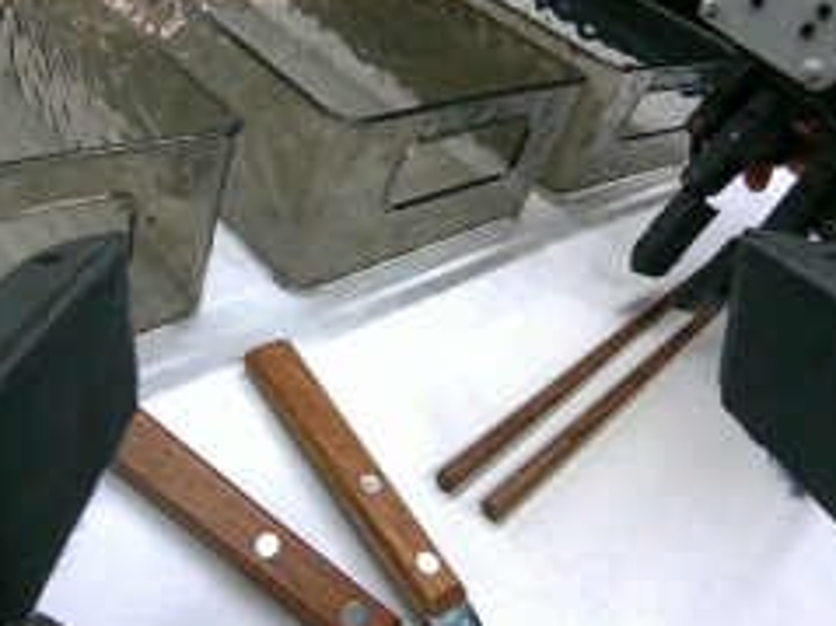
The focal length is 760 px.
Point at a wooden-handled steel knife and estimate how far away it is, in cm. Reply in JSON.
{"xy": [155, 463], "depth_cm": 20.2}
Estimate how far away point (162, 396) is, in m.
0.232
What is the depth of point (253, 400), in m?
0.241
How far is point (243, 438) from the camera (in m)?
0.228
